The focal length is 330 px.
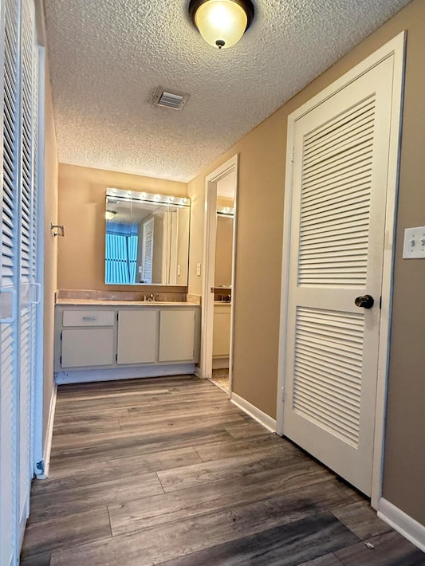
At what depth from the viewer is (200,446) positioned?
1993 mm

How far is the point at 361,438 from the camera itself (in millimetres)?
1534

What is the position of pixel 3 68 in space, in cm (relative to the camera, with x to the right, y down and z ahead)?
(-49, -50, 80)

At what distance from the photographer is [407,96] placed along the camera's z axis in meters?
1.40

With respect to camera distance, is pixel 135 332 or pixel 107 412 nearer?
pixel 107 412

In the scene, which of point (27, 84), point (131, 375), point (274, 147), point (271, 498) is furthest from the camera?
point (131, 375)

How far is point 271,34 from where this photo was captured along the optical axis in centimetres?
163

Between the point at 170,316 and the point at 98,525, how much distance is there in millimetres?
2242

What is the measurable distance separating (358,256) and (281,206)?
79 cm

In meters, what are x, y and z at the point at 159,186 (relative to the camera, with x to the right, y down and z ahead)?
(-0.64, -1.15, 3.97)

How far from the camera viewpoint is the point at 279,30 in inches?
63.2

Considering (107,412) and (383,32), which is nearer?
(383,32)

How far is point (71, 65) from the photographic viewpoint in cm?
194

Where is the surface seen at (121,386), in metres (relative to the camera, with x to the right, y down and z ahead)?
(-0.88, 1.01, 3.14)

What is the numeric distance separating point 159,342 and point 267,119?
2290 millimetres

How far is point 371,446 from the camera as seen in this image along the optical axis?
1473 millimetres

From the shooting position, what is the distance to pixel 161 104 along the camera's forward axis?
7.50 ft

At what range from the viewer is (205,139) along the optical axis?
2.84 meters

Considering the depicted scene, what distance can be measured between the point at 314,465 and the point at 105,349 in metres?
2.21

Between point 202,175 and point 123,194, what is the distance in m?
0.92

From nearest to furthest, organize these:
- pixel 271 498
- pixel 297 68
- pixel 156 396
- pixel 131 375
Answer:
pixel 271 498 → pixel 297 68 → pixel 156 396 → pixel 131 375

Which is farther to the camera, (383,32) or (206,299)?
(206,299)

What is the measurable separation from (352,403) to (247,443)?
0.77 metres
